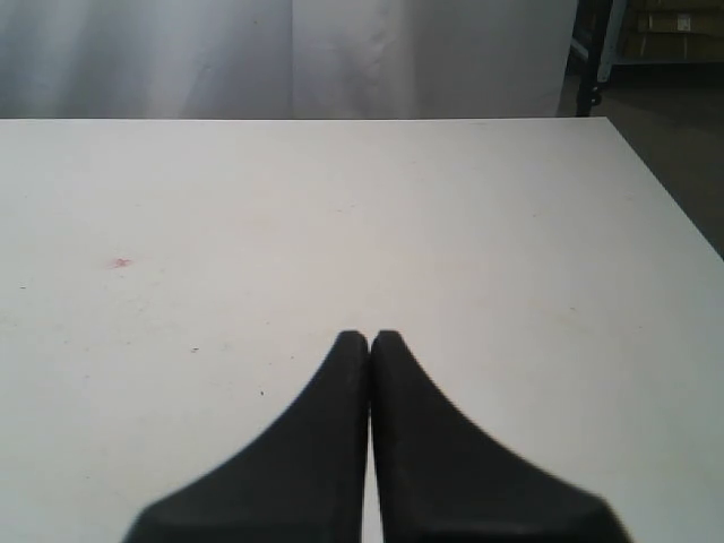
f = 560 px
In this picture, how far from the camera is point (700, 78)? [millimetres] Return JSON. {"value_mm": 3007}
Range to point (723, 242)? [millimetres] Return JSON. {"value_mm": 1788}
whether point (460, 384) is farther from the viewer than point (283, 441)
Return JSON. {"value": true}
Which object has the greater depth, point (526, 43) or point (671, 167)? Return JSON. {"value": "point (671, 167)"}
